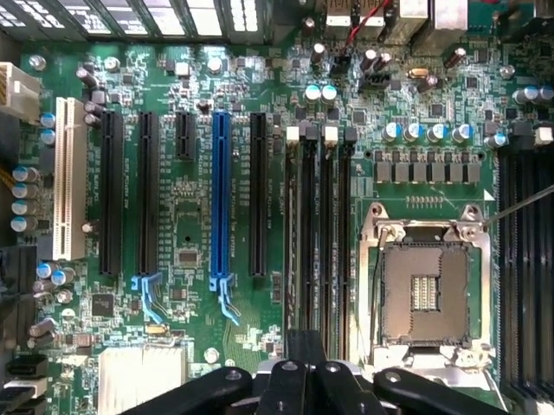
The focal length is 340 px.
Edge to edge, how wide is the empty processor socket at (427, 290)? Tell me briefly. Probably around 4.8 cm.
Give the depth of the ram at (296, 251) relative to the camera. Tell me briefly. Approximately 19.2 cm.
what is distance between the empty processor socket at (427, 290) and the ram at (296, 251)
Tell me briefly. I get 7.9 cm.
